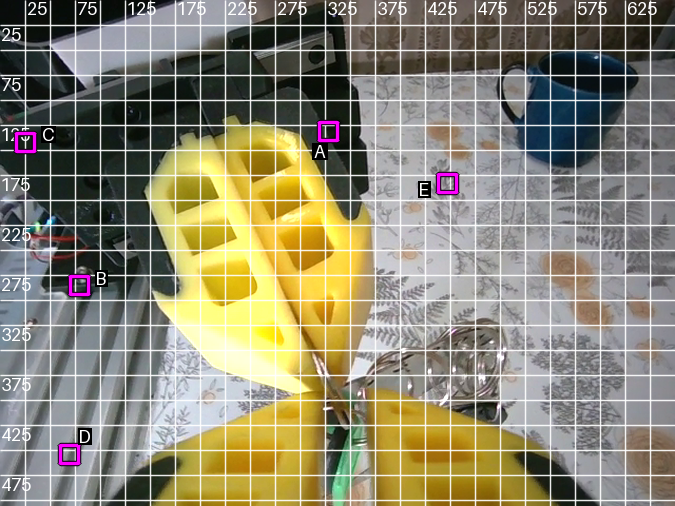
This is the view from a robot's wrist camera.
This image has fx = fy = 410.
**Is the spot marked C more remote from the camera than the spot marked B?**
nope

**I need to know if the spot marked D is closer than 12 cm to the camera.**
nope

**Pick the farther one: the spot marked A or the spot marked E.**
Of the spot marked A and the spot marked E, the one sitting further away is the spot marked E.

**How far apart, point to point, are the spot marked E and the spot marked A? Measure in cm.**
Going straight from the spot marked E to the spot marked A covers 29.1 cm.

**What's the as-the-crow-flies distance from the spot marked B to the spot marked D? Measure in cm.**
distance from the spot marked B to the spot marked D is roughly 12.9 cm

